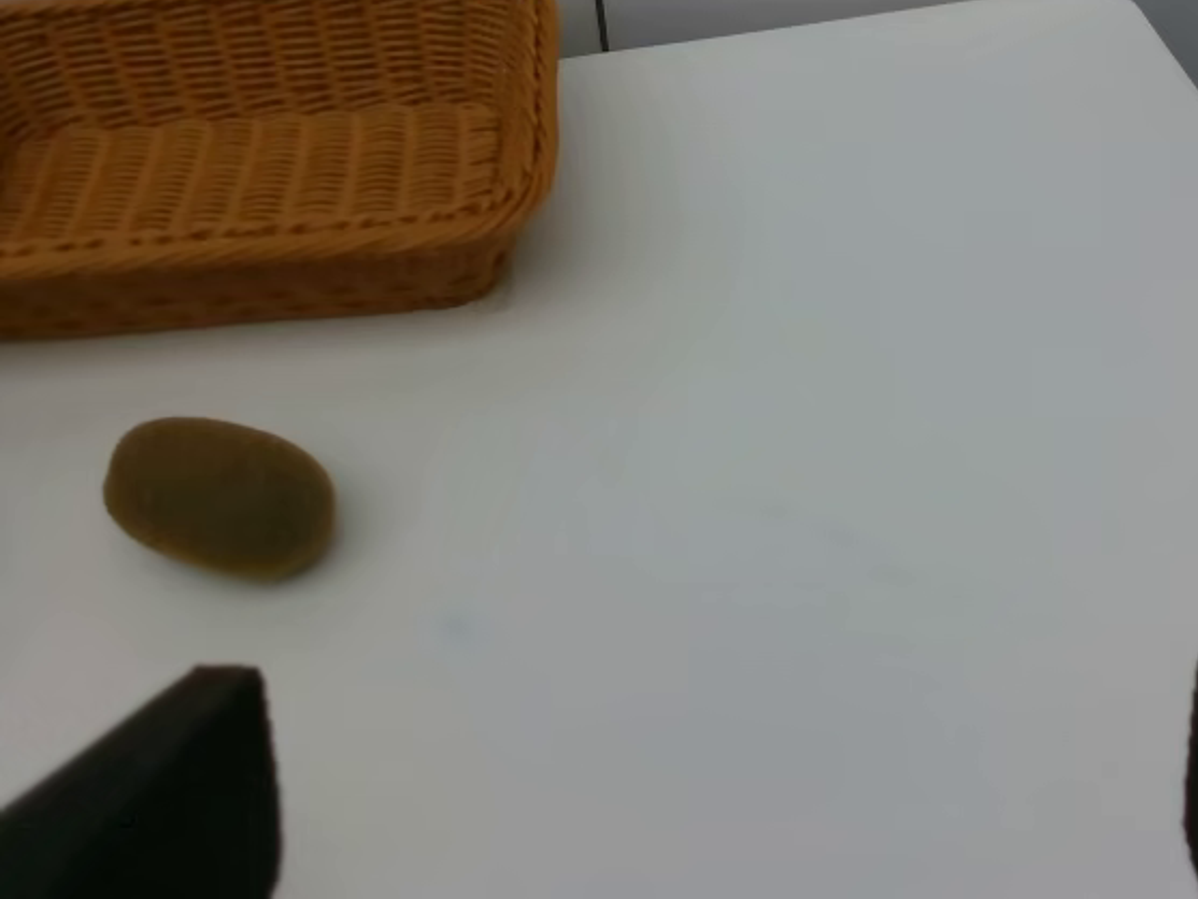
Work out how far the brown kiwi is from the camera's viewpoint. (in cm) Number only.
43.0

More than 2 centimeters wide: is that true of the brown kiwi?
Yep.

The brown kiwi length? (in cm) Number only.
7.6

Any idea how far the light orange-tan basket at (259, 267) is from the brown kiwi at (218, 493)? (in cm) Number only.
10.9

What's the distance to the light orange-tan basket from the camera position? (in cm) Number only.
50.2

